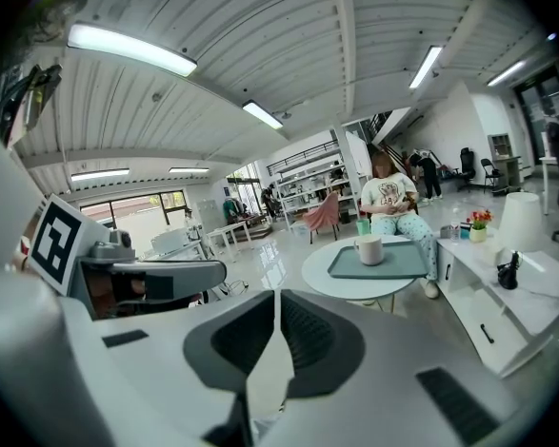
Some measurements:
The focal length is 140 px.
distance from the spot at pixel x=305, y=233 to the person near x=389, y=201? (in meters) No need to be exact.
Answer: 2.55
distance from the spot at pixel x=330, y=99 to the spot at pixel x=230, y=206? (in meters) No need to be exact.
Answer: 4.91
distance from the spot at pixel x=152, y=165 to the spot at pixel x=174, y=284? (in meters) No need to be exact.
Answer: 4.42
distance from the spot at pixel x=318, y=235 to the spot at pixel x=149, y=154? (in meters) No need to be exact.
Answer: 4.03
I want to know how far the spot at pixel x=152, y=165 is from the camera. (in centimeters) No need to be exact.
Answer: 279
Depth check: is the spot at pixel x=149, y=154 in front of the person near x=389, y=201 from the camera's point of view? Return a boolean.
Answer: False
